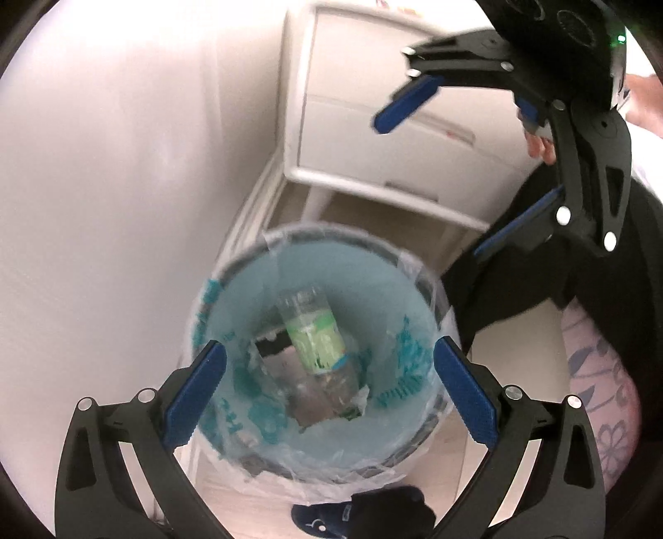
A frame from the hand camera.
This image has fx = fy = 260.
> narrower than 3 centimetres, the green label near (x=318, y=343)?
no
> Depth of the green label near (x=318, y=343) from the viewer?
approximately 310 millimetres
